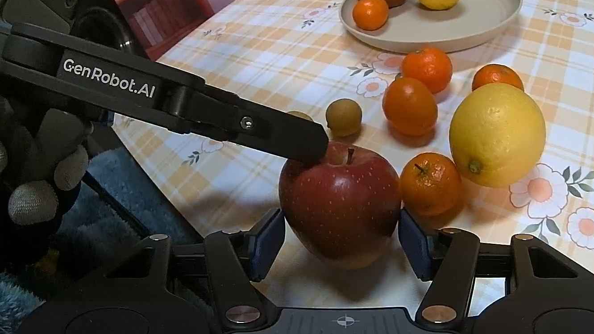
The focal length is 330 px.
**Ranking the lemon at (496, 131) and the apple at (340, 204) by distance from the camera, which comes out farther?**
The lemon.

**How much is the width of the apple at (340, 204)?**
5.1 centimeters.

